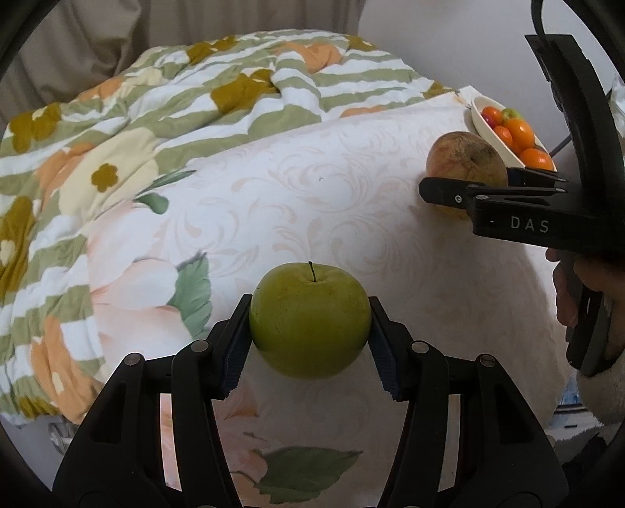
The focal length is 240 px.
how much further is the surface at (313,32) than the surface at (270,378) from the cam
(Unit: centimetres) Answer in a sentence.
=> The surface at (313,32) sits 70.0 cm further back.
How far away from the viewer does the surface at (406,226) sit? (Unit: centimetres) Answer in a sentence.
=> I'd say 17.8 cm.
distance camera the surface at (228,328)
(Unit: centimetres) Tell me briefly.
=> 8.5 cm from the camera.
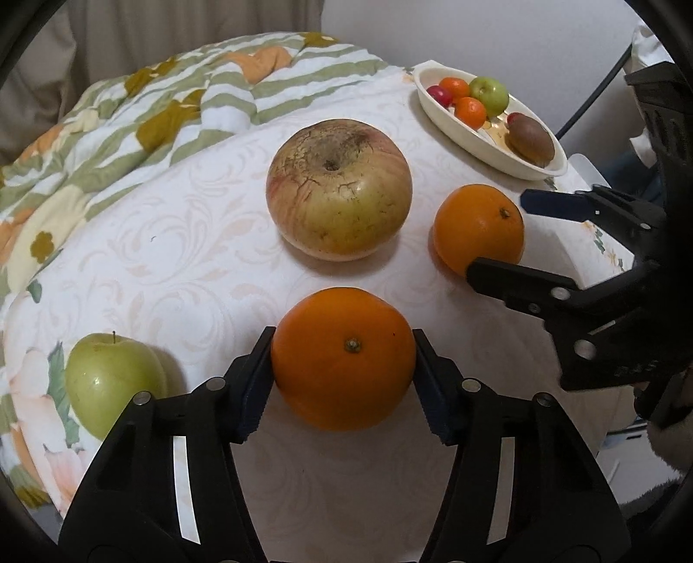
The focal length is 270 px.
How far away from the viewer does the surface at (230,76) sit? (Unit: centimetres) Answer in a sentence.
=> I'd say 47.3 cm.
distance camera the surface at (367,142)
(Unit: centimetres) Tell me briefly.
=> 10.7 cm from the camera.
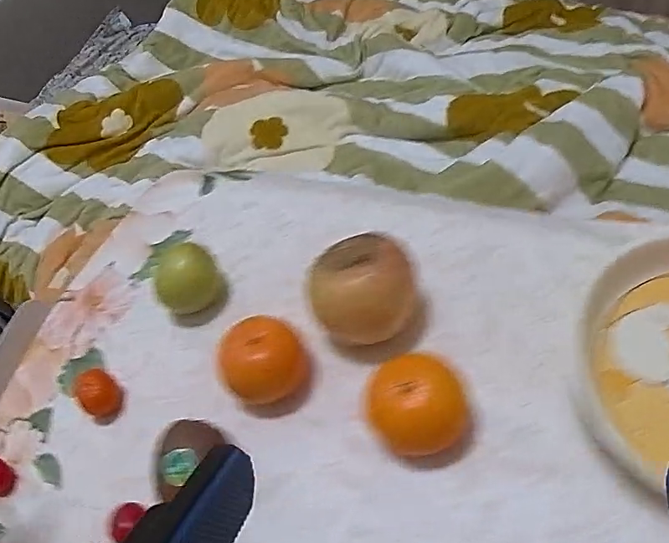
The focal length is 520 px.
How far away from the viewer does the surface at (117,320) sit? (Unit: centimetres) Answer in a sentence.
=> I'd say 42.2 cm.
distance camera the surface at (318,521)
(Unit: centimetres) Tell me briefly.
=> 27.1 cm from the camera.
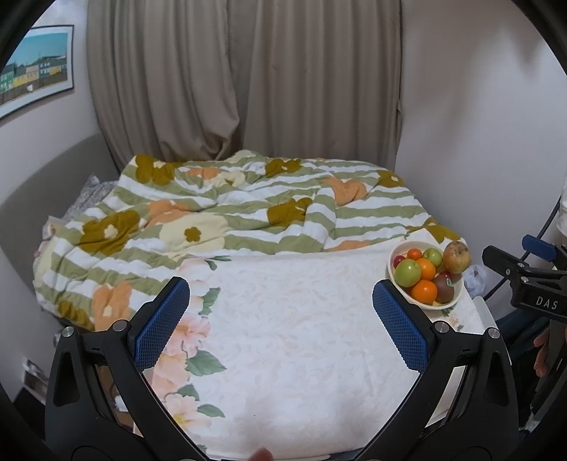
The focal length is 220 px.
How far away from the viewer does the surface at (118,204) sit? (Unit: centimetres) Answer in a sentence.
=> I'd say 85.7 cm.
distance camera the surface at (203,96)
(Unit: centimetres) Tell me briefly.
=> 109.0 cm from the camera.
